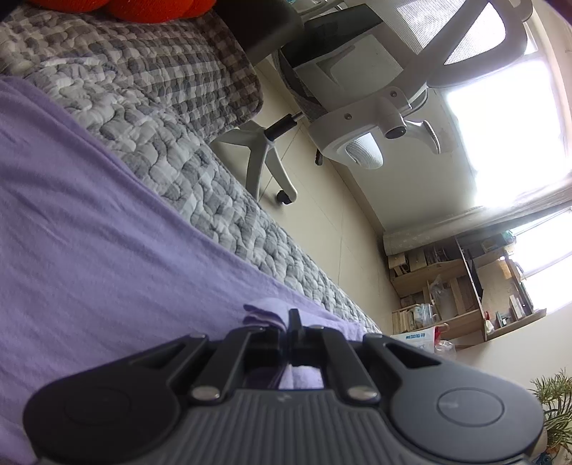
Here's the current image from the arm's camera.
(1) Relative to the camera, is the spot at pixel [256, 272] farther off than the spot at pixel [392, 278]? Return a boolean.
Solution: false
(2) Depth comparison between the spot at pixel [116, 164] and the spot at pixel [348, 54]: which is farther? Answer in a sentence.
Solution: The spot at pixel [348, 54] lies farther out.
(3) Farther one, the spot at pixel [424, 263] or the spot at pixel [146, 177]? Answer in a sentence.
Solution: I think the spot at pixel [424, 263].
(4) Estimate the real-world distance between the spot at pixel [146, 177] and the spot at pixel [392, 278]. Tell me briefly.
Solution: 2347 millimeters or so.
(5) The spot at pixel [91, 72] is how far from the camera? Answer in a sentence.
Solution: The spot at pixel [91, 72] sits about 133 millimeters away.
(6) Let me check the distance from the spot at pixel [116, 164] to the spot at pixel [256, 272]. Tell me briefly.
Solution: ~129 millimeters
